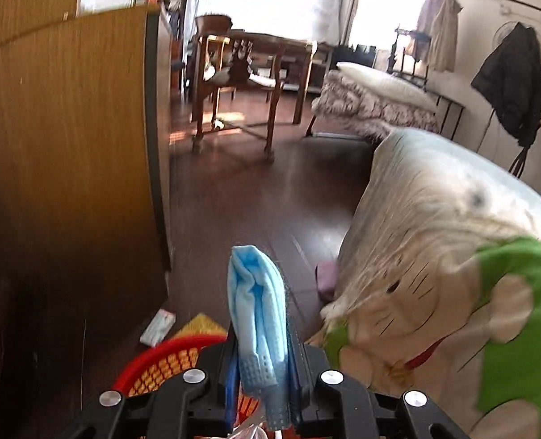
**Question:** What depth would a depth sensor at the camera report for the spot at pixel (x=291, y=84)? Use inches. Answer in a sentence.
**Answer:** Seen from the camera, the spot at pixel (x=291, y=84) lies at a depth of 122.3 inches.

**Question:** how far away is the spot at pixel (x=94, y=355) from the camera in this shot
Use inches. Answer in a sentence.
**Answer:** The spot at pixel (x=94, y=355) lies at roughly 20.1 inches from the camera.

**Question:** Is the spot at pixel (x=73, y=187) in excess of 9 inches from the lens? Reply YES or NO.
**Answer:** YES

